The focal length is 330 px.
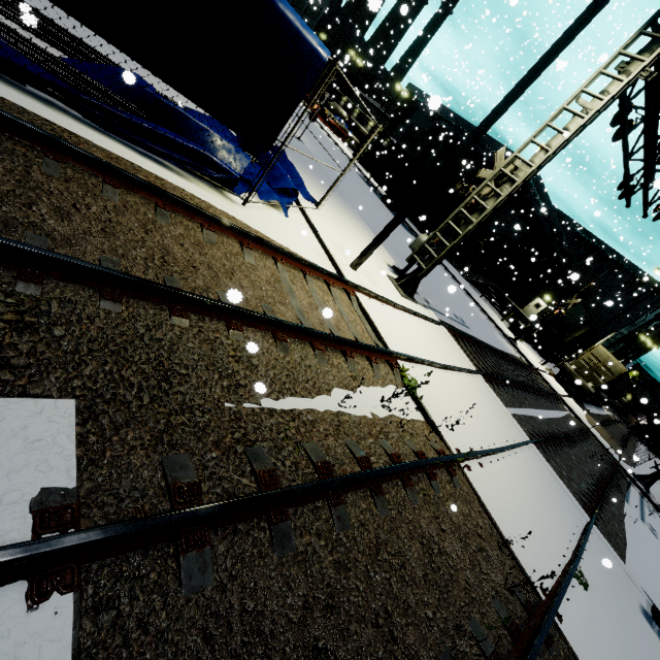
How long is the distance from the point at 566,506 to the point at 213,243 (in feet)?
31.5

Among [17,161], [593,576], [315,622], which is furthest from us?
[593,576]

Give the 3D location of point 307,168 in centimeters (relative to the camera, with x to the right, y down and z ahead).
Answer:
(-101, -736, 1505)

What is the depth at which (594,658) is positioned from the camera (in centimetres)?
443

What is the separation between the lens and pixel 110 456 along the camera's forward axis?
89.8 inches

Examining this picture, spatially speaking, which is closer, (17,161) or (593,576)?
(17,161)

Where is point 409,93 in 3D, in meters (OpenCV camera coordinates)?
(10.00, -29.61, 41.28)

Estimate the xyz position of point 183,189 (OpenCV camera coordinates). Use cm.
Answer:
(-260, -249, 583)

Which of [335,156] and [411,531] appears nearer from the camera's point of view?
[411,531]

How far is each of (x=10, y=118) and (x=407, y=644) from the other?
6415mm

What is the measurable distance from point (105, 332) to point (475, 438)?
6.76 meters

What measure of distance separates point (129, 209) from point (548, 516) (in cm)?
905

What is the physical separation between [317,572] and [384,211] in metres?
27.7

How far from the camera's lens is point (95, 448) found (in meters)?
2.26

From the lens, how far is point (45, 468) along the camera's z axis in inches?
77.2

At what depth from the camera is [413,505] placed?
4.07m

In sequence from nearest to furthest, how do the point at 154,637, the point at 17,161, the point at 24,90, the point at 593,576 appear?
the point at 154,637 < the point at 17,161 < the point at 24,90 < the point at 593,576

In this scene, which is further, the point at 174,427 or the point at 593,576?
the point at 593,576

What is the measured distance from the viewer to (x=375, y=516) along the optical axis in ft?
11.6

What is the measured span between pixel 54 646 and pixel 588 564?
849cm

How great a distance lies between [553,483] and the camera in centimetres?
833

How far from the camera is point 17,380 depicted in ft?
7.39

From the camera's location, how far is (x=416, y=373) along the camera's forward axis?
7020mm
